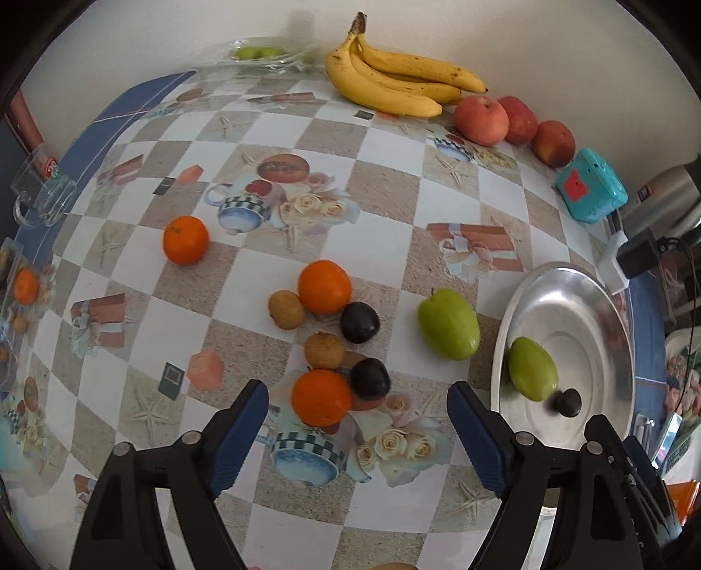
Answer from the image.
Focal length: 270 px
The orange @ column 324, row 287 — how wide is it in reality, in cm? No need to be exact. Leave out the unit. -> 4
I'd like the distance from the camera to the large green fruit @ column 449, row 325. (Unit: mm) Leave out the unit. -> 162
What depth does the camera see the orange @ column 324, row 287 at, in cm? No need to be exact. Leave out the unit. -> 16
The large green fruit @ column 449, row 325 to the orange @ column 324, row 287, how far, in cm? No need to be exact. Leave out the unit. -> 8
